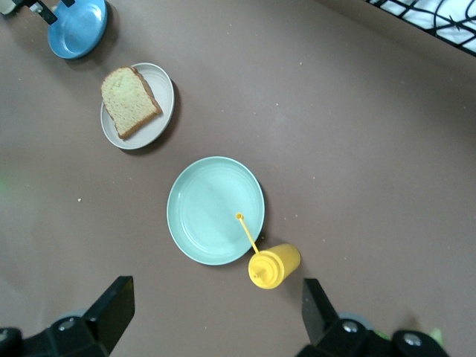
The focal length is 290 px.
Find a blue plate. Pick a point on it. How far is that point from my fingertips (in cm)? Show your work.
Where the fingertips would meet: pixel (221, 284), depth ≈ 16.4 cm
Blue plate: pixel (216, 189), depth ≈ 55.4 cm
Ahead = object depth − fingertip depth = 55.4 − 16.4 = 39.0 cm
Right of the fingertips ≈ -3.5 cm
Down from the fingertips ≈ -4.2 cm
Total distance = √(ahead² + right² + down²) = √(39.0² + (-3.5)² + (-4.2)²) = 39.4 cm
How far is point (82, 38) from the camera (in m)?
0.75
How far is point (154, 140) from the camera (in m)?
0.63
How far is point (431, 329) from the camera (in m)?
0.41
